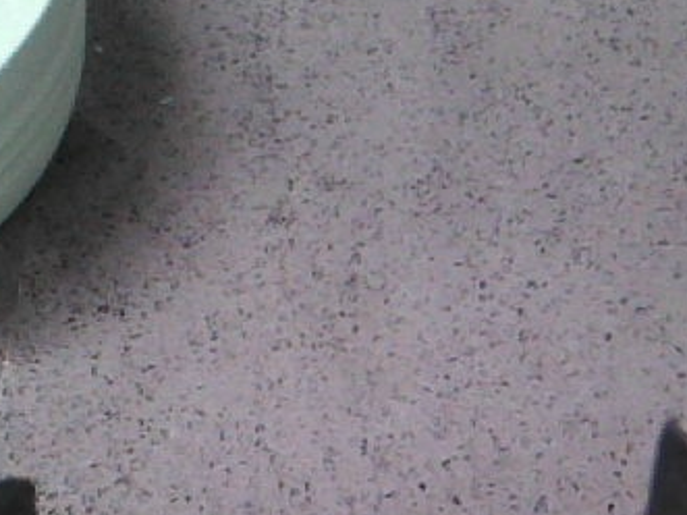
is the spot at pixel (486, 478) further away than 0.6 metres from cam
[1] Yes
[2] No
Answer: [2] No
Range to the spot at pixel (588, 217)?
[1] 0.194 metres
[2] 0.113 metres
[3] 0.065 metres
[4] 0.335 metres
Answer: [4] 0.335 metres
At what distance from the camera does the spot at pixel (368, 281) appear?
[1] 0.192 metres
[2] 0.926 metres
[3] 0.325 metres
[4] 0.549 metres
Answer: [3] 0.325 metres
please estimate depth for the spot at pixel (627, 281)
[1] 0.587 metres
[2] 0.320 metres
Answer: [2] 0.320 metres
